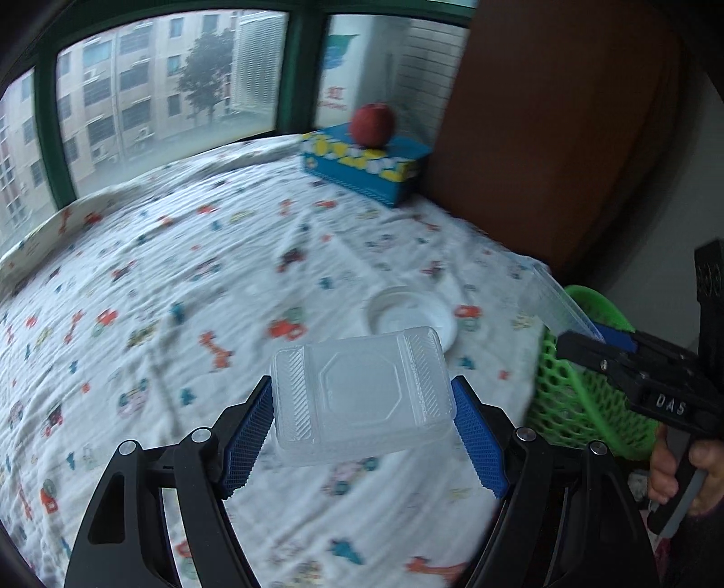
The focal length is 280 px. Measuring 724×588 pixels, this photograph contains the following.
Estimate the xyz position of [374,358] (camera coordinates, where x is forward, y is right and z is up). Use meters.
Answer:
(0.113, 0.005, -0.021)

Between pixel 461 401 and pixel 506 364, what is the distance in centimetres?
21.9

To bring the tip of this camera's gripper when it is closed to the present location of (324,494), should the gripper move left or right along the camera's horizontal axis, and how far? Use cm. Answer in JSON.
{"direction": "left", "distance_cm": 2.9}

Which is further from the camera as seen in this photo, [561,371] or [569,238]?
[569,238]

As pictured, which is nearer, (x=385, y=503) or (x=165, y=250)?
(x=385, y=503)

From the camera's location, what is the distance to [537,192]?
0.352 m

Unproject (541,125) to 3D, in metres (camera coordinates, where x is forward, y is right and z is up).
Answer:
(0.282, 0.268, 0.272)

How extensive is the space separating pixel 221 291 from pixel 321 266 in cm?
12.7

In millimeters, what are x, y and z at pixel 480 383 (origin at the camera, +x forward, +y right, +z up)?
(260, 122, -78)

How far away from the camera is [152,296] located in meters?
0.270

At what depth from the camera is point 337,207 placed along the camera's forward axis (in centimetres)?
43.8

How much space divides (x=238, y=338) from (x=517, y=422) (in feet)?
0.967

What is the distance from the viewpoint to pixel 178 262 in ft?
1.025

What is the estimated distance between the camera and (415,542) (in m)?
0.157

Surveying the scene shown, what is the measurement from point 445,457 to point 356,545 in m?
0.108

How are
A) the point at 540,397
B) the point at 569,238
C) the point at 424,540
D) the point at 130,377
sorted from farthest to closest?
the point at 569,238
the point at 540,397
the point at 130,377
the point at 424,540

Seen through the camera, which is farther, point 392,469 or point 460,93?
point 460,93

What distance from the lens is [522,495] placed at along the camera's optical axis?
4.4cm

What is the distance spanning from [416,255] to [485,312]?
125 millimetres

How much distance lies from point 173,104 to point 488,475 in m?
0.730

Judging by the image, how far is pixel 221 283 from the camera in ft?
0.980

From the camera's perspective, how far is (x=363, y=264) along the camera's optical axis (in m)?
0.352

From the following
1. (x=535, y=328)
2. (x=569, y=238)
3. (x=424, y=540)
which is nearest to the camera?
(x=424, y=540)

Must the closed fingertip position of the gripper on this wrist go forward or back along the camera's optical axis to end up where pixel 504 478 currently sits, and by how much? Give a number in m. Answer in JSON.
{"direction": "back", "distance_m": 0.075}

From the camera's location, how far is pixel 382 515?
0.569 feet

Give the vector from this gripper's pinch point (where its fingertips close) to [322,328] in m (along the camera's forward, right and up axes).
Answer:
(0.155, -0.040, 0.014)

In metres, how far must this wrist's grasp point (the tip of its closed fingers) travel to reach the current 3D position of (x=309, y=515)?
0.137
